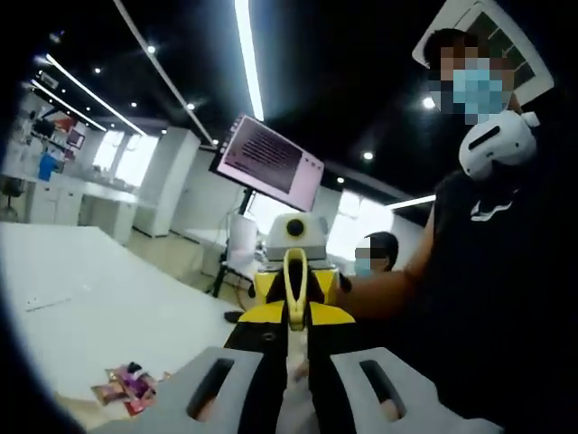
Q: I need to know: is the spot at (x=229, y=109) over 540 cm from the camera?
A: No
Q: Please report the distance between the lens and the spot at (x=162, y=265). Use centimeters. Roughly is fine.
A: Around 239 cm
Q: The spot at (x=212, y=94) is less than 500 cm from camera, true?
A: Yes
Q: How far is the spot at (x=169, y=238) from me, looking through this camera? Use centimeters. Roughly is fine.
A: Around 402 cm
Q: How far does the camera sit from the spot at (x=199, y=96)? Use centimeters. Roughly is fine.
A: Around 260 cm
